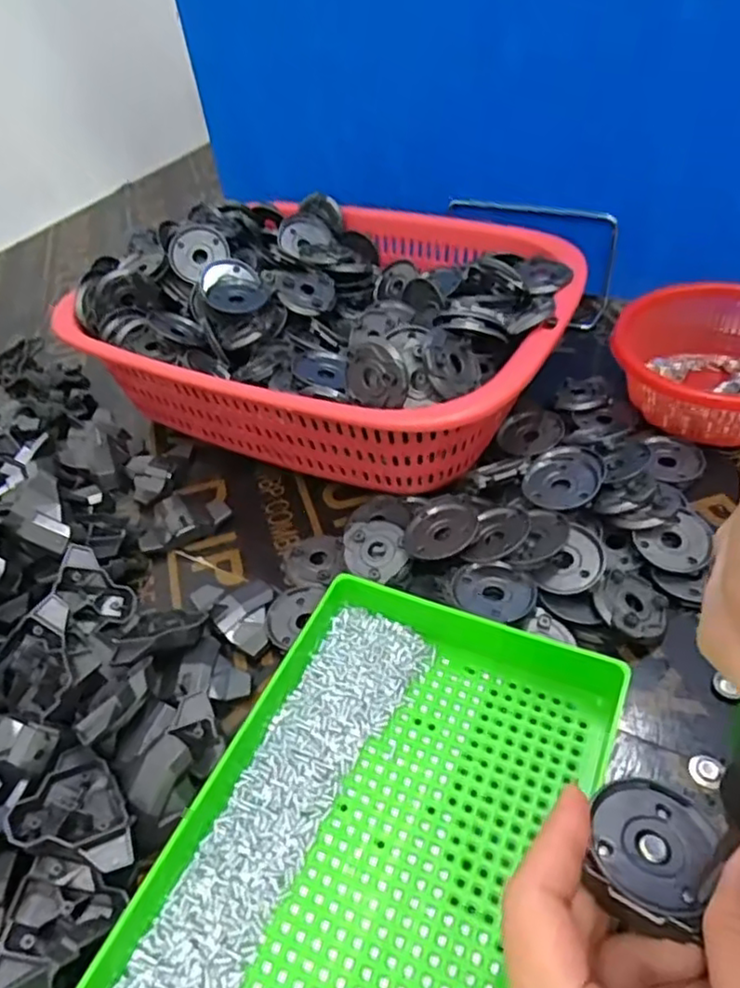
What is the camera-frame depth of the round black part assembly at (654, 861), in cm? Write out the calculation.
Edge pixels: (666, 787), (625, 928)
Real size parallel to the image plane ≈ 4.7 cm
Size in the image = √((666 − 625)² + (928 − 787)²) = 147 px
Focal length ≈ 670 px
Depth = focal length × real size ÷ size in the image = 670 × 4.7 ÷ 147 = 21.4 cm
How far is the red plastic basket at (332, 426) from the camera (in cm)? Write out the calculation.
Edge pixels: (58, 303), (539, 372)
Real size parallel to the image plane ≈ 35.0 cm
Size in the image = √((539 − 58)² + (372 − 303)²) = 486 px
Depth = focal length × real size ÷ size in the image = 670 × 35.0 ÷ 486 = 48.3 cm
